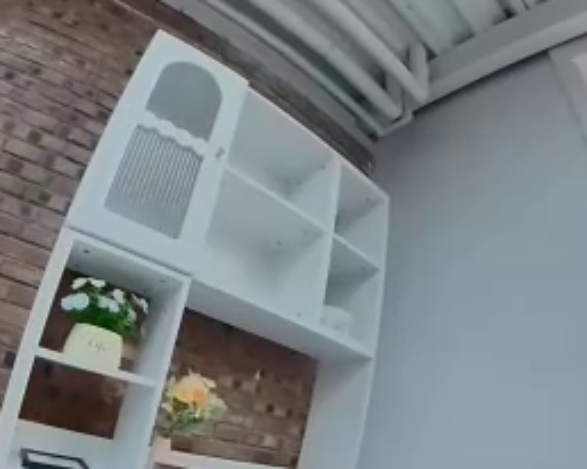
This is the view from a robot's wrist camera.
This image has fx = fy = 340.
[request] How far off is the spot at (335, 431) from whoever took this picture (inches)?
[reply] around 41.0 in
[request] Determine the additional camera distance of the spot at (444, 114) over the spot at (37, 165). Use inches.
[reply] around 42.7 in
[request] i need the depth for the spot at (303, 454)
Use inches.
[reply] around 42.2 in
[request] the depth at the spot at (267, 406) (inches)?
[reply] around 44.9 in
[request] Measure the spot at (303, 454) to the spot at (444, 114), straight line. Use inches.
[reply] around 72.3 in
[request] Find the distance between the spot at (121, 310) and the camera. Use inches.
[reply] around 25.3 in
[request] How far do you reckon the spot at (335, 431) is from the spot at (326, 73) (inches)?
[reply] around 62.0 in
